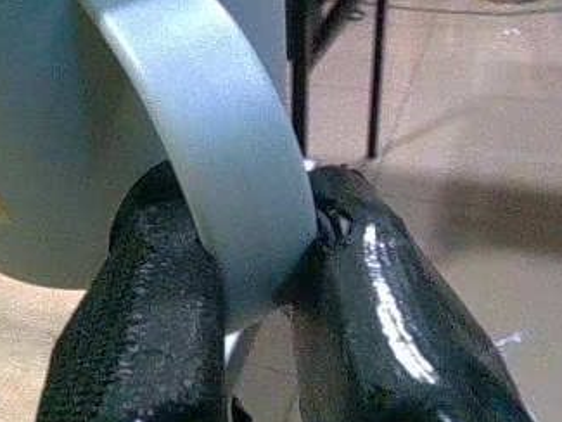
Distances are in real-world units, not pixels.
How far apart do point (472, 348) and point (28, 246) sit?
0.260 feet

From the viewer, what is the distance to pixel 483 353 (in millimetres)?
67

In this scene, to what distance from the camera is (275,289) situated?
0.252 feet

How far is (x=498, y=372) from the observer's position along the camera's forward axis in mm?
67

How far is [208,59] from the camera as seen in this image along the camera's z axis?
0.230 ft

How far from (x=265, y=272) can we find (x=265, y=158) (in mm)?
12

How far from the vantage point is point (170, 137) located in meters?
0.07

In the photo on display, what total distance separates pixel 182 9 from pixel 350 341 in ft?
0.12

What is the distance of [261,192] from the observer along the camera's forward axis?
72 millimetres

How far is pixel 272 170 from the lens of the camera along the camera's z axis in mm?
72

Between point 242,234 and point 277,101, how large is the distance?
0.01 m

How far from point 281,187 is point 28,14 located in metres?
0.04

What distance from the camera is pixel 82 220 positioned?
0.364 feet

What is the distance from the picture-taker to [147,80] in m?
0.07

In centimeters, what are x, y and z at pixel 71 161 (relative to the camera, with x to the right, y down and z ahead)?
(-3.1, -0.7, 10.1)

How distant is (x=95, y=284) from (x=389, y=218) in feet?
0.11

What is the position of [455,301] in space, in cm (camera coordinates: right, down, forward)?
(1.7, 0.9, 7.2)

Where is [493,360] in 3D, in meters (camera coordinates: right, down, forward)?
(0.019, 0.013, 0.068)
